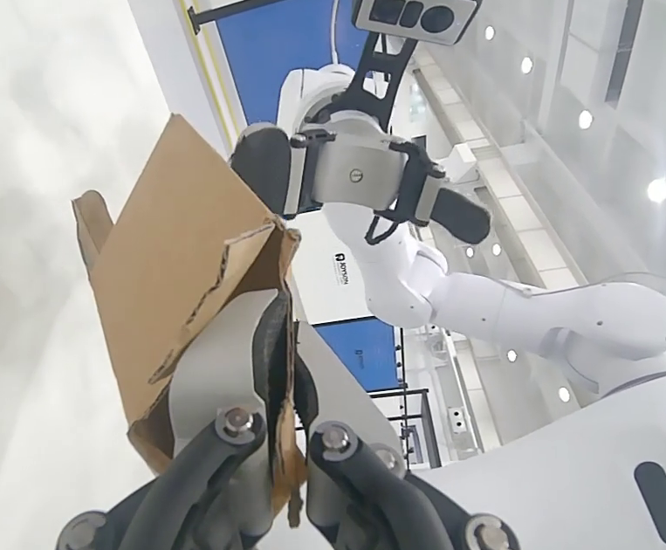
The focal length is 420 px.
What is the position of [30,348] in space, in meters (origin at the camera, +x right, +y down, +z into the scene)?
(-0.198, 0.047, 0.248)

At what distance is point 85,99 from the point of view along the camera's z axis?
1.190ft

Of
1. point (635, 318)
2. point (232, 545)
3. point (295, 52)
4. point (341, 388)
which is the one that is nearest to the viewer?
point (232, 545)

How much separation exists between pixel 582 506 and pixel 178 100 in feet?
8.120

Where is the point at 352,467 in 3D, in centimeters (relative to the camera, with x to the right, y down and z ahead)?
(0.4, 3.8, 7.9)

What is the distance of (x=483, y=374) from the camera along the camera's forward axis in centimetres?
548.9

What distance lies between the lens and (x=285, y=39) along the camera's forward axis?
9.133 feet

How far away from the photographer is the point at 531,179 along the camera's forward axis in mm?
5911

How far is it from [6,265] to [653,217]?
17.568ft

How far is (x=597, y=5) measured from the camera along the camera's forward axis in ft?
15.164

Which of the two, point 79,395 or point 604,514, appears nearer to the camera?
point 79,395

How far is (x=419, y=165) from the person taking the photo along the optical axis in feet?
0.876

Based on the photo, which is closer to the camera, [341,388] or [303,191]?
[341,388]

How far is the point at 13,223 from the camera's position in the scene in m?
0.253

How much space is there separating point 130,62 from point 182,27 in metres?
2.582

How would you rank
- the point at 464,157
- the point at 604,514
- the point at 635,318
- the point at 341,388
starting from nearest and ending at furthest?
1. the point at 341,388
2. the point at 604,514
3. the point at 635,318
4. the point at 464,157

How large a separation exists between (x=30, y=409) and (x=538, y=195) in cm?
635.3

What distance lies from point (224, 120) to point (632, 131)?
404.7cm

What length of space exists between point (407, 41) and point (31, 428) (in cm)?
34.7

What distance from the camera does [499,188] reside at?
6.043 metres

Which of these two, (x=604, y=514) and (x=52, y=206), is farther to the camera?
(x=604, y=514)

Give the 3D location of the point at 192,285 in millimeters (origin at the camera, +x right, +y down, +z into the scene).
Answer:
(-39, 3, 113)

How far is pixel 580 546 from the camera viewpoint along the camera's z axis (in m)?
0.345
